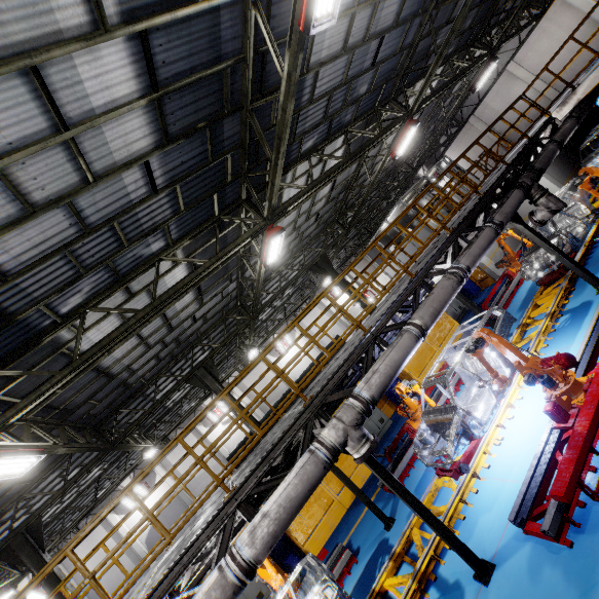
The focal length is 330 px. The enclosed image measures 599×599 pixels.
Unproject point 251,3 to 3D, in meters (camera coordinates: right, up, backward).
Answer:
(-0.73, 4.55, -5.00)

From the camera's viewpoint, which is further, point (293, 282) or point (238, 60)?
point (293, 282)

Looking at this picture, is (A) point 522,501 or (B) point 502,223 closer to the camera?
(A) point 522,501

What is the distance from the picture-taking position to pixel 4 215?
15.3ft

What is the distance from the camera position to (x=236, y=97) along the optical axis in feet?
21.1

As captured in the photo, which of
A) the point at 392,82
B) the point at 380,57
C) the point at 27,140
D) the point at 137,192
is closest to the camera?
the point at 27,140

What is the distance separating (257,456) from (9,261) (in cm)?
547

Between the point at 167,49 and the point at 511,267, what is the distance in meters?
15.9

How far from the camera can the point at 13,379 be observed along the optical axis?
723 cm

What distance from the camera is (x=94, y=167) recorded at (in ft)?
17.0

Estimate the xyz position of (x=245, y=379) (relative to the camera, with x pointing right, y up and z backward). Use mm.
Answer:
(-4800, -7124, -29500)

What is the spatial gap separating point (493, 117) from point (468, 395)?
2295 centimetres

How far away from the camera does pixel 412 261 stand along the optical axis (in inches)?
321

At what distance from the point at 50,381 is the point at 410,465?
1004 cm

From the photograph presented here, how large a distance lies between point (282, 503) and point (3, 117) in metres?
6.26

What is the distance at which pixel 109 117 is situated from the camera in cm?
472

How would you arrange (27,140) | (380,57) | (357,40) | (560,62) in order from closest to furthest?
1. (27,140)
2. (357,40)
3. (380,57)
4. (560,62)

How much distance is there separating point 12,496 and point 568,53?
112 ft

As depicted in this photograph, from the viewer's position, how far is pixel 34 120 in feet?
13.5

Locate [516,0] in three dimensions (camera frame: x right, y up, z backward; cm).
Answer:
(1104, 1519, -1625)

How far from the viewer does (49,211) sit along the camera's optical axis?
16.6ft

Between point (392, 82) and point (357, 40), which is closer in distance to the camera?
point (357, 40)

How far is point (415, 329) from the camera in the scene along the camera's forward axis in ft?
22.1
